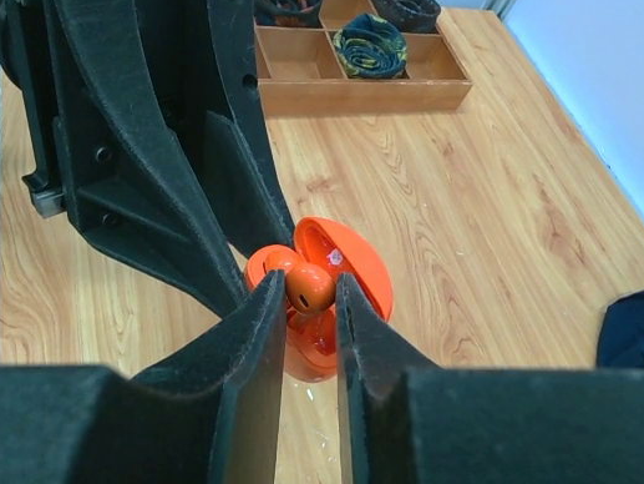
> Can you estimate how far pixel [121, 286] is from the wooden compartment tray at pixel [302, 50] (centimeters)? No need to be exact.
34 cm
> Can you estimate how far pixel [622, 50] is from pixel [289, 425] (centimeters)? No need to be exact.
64 cm
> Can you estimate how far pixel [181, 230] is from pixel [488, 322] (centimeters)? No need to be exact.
38 cm
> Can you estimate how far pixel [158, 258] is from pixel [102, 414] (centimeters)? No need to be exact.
16 cm
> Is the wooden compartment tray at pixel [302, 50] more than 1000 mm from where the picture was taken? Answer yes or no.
no
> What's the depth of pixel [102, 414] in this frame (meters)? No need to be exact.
0.04 m
